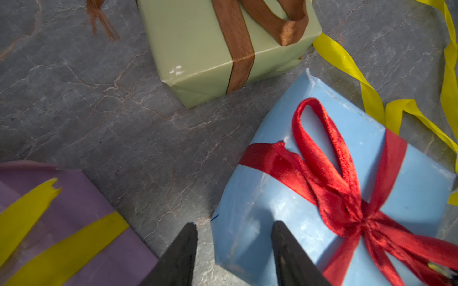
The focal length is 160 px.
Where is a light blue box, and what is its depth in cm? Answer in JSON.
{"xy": [258, 201], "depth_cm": 8.8}
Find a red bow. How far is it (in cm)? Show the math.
Pixel: (353, 217)
Endpoints: (294, 114), (413, 273)
Apparent size = √((413 − 294)² + (273 − 114)²) = 199 px
True size ≈ 10.3 cm
Distance from the camera = focal length × true size ÷ apparent size = 160 × 10.3 ÷ 199 = 8.3 cm
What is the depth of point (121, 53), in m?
0.17
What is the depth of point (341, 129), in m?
0.10
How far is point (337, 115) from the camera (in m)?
0.10
